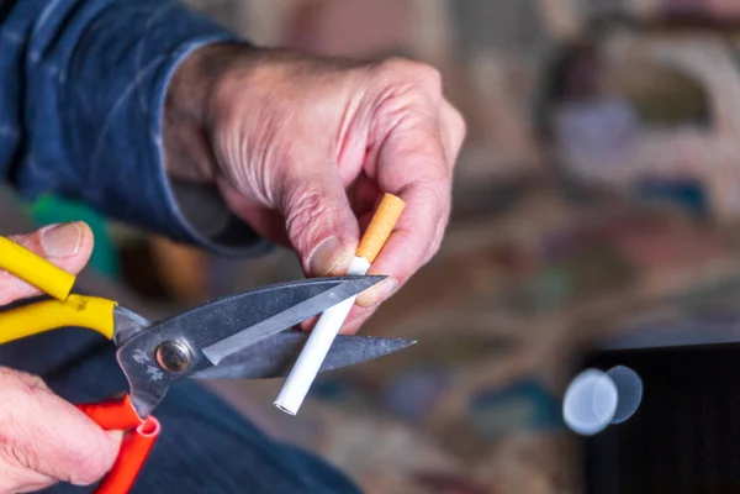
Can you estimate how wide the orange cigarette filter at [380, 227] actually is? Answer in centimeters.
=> 0.8 cm
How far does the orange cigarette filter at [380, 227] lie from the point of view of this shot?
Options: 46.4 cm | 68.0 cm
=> 46.4 cm
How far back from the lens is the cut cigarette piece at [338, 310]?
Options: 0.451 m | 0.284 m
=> 0.451 m
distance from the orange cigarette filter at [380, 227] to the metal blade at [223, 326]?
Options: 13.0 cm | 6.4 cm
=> 6.4 cm
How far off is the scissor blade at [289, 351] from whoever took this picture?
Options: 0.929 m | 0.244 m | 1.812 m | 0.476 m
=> 0.476 m
